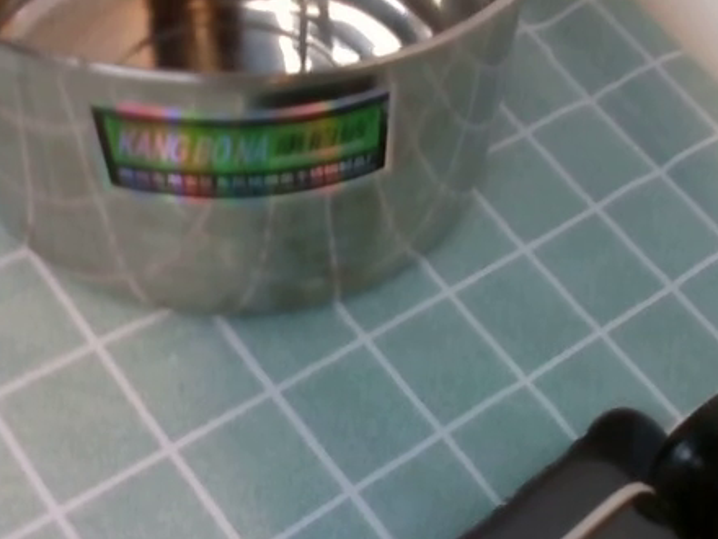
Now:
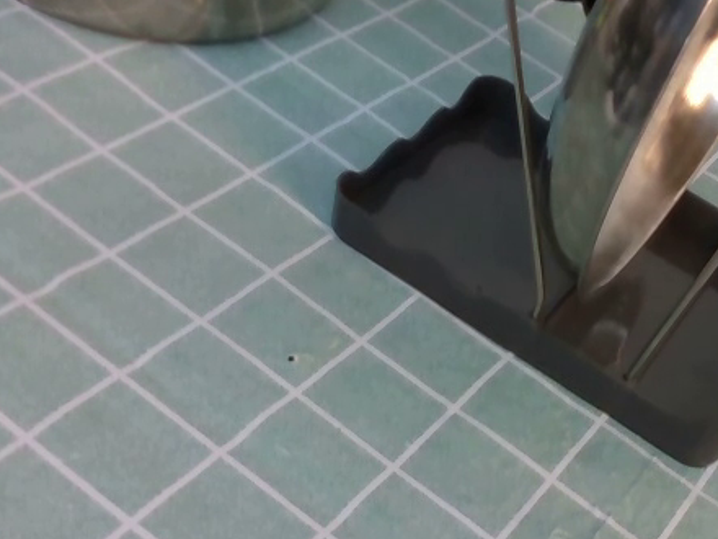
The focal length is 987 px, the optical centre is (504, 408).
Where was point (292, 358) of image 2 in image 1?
out of view
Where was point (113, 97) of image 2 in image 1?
[102, 412]
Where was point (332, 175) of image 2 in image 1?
out of view
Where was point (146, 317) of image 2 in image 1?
out of view
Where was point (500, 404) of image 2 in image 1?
out of view
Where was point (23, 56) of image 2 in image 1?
[4, 339]
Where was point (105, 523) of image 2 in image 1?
out of view
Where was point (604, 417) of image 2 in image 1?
out of view
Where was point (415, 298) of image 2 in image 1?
out of view
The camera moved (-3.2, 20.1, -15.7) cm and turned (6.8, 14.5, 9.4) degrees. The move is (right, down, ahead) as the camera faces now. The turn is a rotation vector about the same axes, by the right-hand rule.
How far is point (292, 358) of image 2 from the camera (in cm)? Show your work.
Match in image 1: out of view, so can't triangulate
Depth ≈ 37.4 cm
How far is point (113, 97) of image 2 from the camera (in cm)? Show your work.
Match in image 1: (102, 412)
Lens distortion: small
Corrected for the turn = (102, 412) rotated by (-6.8, -14.5, -9.4) degrees = (-219, 640)
Disparity in y = 640 - 97 = 543 px
Pixels from centre = 640 - 408 = 232 px
Depth = (focal length * move down - pixels from centre * move ahead) / disparity = (987 * 20.1 - 232 * (-15.7)) / 543 = (19838.7 - (-3642.4)) / 543 = 23481.1 / 543 = 43.2 cm
